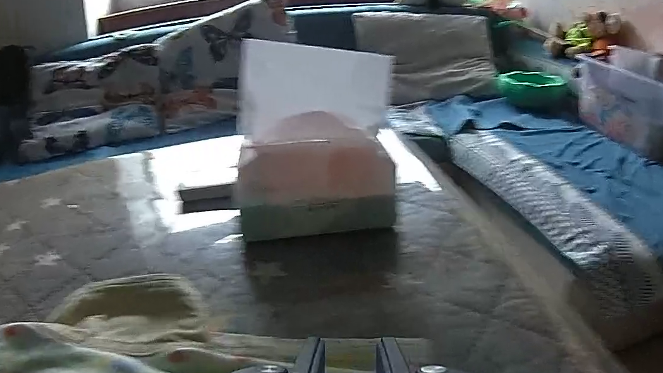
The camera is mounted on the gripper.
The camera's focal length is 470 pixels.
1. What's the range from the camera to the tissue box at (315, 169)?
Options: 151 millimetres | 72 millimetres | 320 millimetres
320 millimetres
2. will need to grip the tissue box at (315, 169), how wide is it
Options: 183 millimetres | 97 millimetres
97 millimetres
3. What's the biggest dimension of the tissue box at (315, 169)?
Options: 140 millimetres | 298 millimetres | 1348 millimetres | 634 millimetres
140 millimetres
